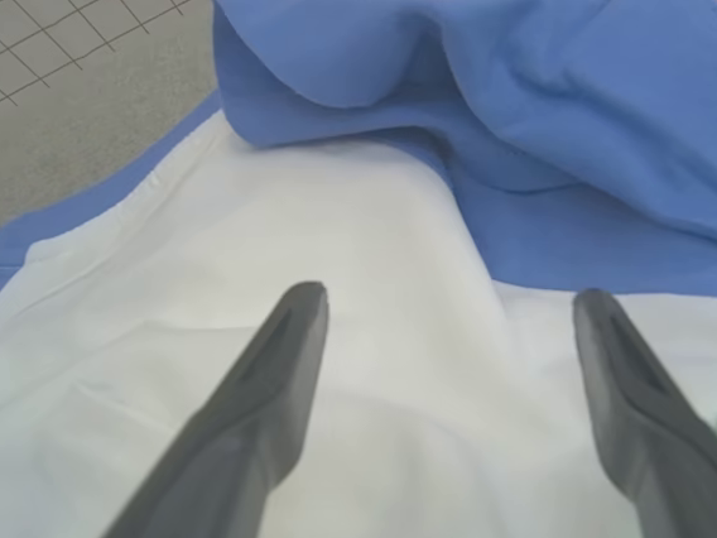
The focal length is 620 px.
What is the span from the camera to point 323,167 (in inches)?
7.62

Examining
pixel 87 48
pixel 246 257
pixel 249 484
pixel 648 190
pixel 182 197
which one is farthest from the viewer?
pixel 87 48

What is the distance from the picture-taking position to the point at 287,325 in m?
0.100

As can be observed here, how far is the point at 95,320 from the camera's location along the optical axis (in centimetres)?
18.9

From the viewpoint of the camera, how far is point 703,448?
0.233 feet

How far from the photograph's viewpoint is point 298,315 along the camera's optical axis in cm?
10.2

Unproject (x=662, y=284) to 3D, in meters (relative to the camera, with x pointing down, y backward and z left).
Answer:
(0.004, -0.141, -0.072)

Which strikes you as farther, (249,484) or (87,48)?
(87,48)

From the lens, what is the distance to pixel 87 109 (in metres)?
0.283

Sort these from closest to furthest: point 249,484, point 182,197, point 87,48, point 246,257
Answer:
point 249,484, point 246,257, point 182,197, point 87,48

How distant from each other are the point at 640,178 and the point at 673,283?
0.086 ft

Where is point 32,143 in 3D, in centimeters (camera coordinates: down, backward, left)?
(-5.5, -28.2, 14.1)

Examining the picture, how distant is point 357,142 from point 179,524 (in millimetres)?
144

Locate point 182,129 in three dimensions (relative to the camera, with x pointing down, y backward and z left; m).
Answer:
(-0.053, -0.241, 0.066)

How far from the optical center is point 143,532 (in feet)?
0.220

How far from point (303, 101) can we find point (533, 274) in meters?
0.090

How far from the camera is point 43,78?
2.559ft

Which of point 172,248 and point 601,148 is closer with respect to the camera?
point 601,148

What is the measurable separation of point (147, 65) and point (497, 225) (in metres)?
0.194

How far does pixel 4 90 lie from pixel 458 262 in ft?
2.612

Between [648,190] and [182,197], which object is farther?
[182,197]

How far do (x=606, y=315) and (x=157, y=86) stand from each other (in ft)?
0.755

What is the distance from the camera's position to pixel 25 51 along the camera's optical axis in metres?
0.751
